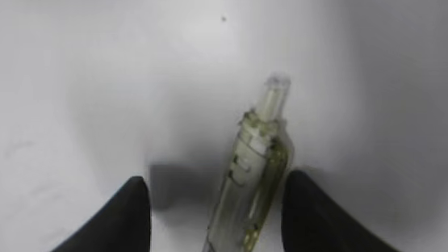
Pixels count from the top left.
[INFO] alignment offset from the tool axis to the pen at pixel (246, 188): right 1 cm, up 1 cm
